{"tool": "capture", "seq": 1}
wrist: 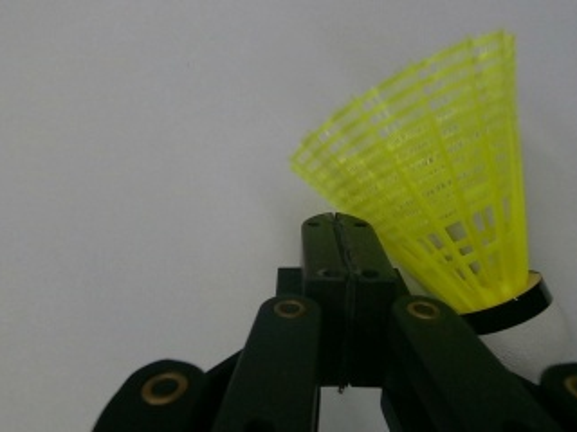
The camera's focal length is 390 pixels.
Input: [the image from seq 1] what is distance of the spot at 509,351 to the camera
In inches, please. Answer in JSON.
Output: {"estimate_in": 4}
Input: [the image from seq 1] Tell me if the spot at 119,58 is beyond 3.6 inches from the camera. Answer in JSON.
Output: {"estimate": true}
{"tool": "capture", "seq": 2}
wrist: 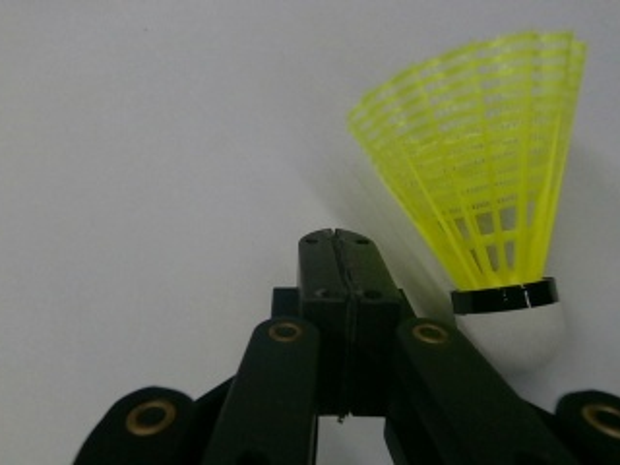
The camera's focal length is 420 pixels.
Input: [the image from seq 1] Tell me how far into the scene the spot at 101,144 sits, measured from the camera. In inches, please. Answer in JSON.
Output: {"estimate_in": 6}
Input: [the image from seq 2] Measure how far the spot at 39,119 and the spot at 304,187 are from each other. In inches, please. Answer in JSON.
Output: {"estimate_in": 5}
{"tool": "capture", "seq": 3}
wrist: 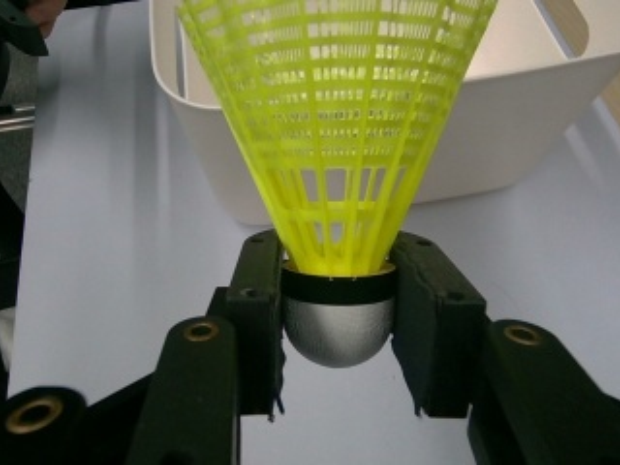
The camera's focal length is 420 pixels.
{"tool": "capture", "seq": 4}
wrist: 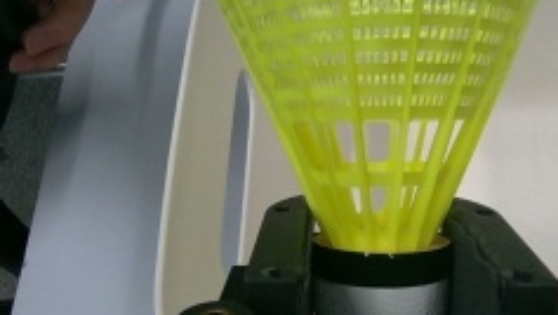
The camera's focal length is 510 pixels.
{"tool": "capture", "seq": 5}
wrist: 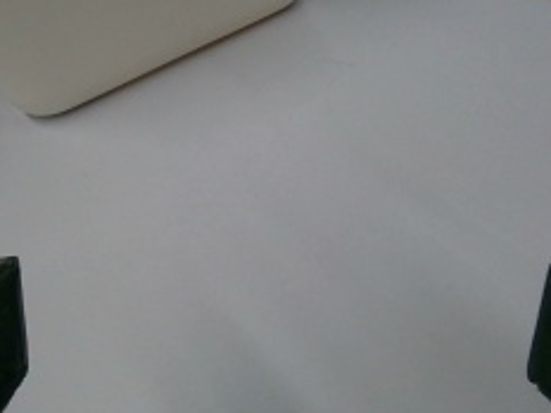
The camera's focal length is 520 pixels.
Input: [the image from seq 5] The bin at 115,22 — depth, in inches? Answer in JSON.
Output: {"estimate_in": 13}
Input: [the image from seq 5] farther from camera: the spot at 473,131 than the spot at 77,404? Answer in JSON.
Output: {"estimate": true}
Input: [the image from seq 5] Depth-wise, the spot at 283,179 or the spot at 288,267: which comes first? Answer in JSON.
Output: {"estimate": "spot at 288,267"}
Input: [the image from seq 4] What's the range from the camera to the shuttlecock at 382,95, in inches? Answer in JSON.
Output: {"estimate_in": 3}
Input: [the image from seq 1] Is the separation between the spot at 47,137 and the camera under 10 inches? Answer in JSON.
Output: {"estimate": true}
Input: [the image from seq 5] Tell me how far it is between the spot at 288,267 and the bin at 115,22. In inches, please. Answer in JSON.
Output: {"estimate_in": 8}
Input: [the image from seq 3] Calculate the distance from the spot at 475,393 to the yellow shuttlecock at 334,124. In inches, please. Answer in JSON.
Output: {"estimate_in": 2}
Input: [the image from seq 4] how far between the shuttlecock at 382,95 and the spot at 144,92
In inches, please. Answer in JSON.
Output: {"estimate_in": 11}
